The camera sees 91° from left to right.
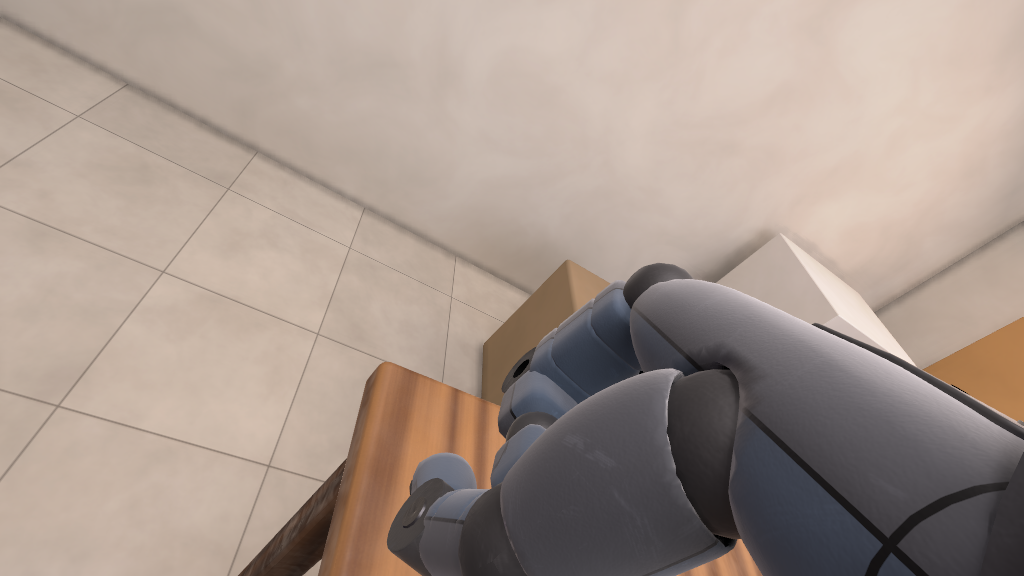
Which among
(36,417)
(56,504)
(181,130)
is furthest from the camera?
(181,130)

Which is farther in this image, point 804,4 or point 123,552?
point 804,4

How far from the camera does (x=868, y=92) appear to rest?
1.642m

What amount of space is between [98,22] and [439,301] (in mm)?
1299

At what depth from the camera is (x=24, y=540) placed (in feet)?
2.684

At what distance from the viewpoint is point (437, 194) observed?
186.7cm

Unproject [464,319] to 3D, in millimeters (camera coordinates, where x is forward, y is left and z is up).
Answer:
(1834, 173, -115)

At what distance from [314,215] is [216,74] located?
0.508 metres

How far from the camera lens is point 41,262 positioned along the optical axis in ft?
3.611

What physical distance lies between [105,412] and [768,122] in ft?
6.518

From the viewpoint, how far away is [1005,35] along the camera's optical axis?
1.534 meters

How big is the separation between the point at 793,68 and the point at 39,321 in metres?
2.079

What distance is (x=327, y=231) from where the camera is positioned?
5.573ft

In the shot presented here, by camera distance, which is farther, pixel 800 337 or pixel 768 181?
pixel 768 181

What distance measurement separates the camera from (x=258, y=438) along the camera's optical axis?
1.138 m

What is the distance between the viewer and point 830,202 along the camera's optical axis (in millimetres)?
1919

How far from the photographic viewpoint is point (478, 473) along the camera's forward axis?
1.676 ft

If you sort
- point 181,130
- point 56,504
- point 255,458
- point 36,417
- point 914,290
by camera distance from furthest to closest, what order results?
point 914,290 → point 181,130 → point 255,458 → point 36,417 → point 56,504

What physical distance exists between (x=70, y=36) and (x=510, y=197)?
141.8 centimetres

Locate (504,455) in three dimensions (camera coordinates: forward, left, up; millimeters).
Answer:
(107, 2, -36)

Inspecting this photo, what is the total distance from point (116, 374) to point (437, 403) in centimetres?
90.6

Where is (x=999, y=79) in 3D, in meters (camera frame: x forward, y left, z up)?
(1.622, -1.570, 0.671)

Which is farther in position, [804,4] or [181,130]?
[181,130]
